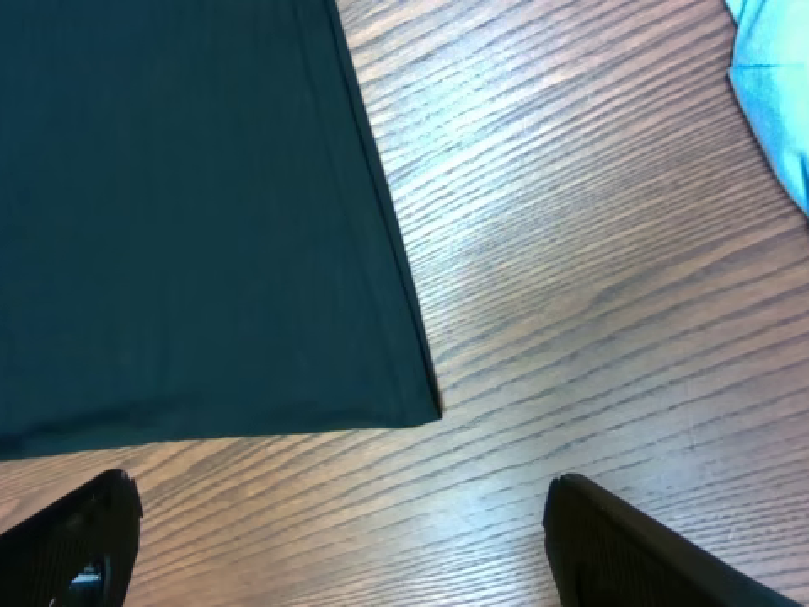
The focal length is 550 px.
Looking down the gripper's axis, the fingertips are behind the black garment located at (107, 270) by 241 mm.
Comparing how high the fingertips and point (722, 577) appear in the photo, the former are higher.
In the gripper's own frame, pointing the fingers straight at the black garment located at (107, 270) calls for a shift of 146 mm left and 51 mm down.
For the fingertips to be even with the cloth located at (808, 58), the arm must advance 150 mm.
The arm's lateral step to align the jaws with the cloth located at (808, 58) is 173 mm right.
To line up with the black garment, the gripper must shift left.
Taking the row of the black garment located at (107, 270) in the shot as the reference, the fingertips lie below it.
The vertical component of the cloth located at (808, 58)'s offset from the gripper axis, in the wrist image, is 70 mm up.
